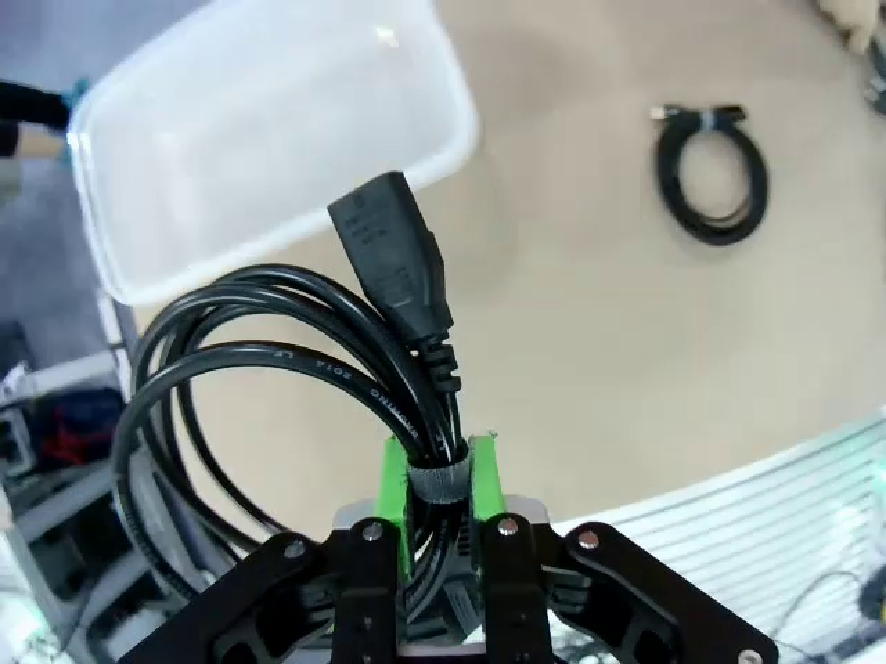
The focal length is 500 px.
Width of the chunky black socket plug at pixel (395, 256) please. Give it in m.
approx. 0.021 metres

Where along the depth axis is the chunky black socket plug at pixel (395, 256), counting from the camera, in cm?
approx. 12.0 centimetres

